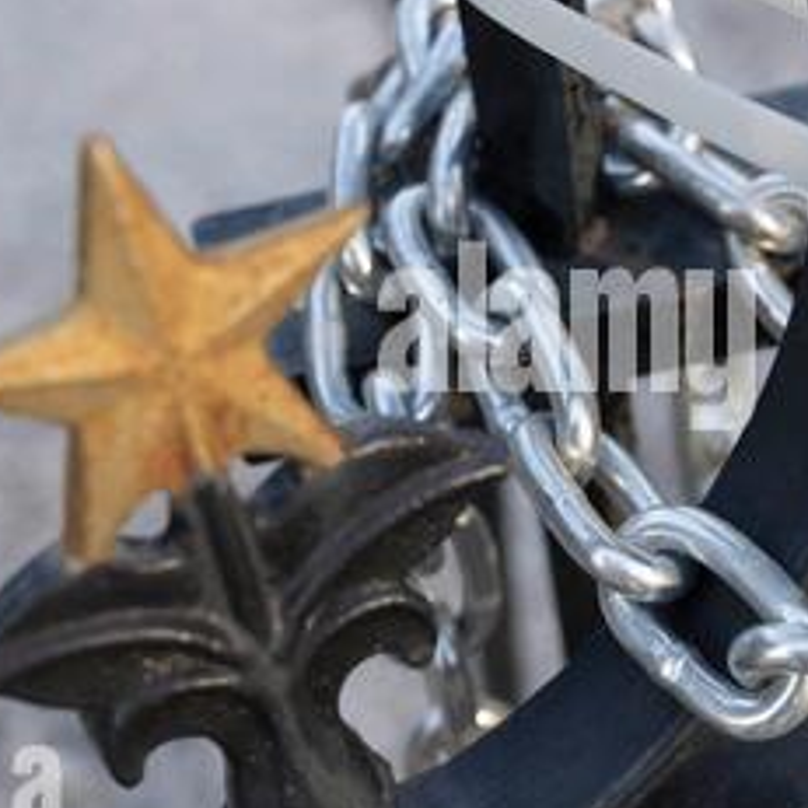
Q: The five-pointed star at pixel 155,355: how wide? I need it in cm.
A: It's about 8.8 centimetres across.
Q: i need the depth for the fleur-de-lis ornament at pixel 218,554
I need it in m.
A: Somewhere near 0.727 metres.
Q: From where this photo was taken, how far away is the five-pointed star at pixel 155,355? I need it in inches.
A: Depth: 26.7 inches.
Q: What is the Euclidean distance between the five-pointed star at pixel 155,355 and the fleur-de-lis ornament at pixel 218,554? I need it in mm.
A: 64 millimetres
